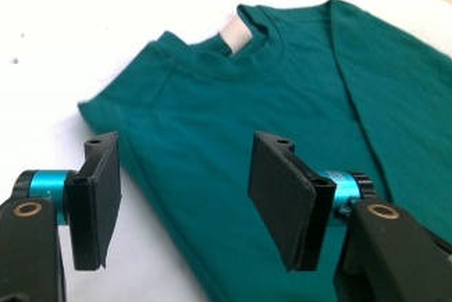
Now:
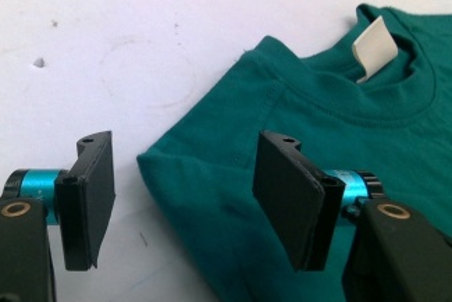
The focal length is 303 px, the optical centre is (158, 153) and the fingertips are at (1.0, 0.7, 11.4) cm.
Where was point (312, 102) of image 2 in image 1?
[194, 70]
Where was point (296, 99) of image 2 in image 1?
[184, 69]
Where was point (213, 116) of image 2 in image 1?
[128, 83]
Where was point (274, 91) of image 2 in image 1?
[169, 65]
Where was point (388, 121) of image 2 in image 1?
[245, 78]
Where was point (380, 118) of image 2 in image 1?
[239, 77]
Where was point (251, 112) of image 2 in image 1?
[153, 79]
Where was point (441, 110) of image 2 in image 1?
[283, 69]
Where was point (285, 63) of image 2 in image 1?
[177, 47]
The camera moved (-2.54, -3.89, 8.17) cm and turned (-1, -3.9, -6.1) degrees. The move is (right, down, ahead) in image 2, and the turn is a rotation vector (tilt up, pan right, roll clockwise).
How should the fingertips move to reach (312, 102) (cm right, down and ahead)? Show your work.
In image 1: (194, 70)
Lens distortion: small
Corrected for the turn = (194, 70) rotated by (1, 3.9, 6.1) degrees = (224, 69)
Parallax in x = 224 - 312 = -88 px
Pixels from centre = 224 - 158 = 66 px
Depth = (focal length × move right - pixels from centre × move ahead) / parallax = (303 × (-2.54) - 66 × 8.17) / (-88) = (-769.62 - 539.22) / (-88) = -1308.84 / (-88) = 14.9 cm
Right of the camera = (x - centre x) × depth / focal length = (312 - 158) × 14.9 / 303 = 7.6 cm
Down from the camera = (y - centre y) × depth / focal length = (102 - 153) × 14.9 / 303 = -2.5 cm
Offset = (right, down, depth) - fingertips = (7.6, -2.5, 14.9) - (1.0, 0.7, 11.4) = (6.6, -3.2, 3.5) cm
Between the fingers? no
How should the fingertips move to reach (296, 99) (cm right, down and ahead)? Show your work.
In image 1: (184, 69)
Lens distortion: small
Corrected for the turn = (184, 69) rotated by (1, 3.9, 6.1) degrees = (214, 67)
Parallax in x = 214 - 296 = -82 px
Pixels from centre = 214 - 158 = 56 px
Depth = (focal length × move right - pixels from centre × move ahead) / parallax = (303 × (-2.54) - 56 × 8.17) / (-82) = (-769.62 - 457.52) / (-82) = -1227.14 / (-82) = 15.0 cm
Right of the camera = (x - centre x) × depth / focal length = (296 - 158) × 15.0 / 303 = 6.8 cm
Down from the camera = (y - centre y) × depth / focal length = (99 - 153) × 15.0 / 303 = -2.7 cm
Offset = (right, down, depth) - fingertips = (6.8, -2.7, 15.0) - (1.0, 0.7, 11.4) = (5.8, -3.4, 3.6) cm
Between the fingers? no
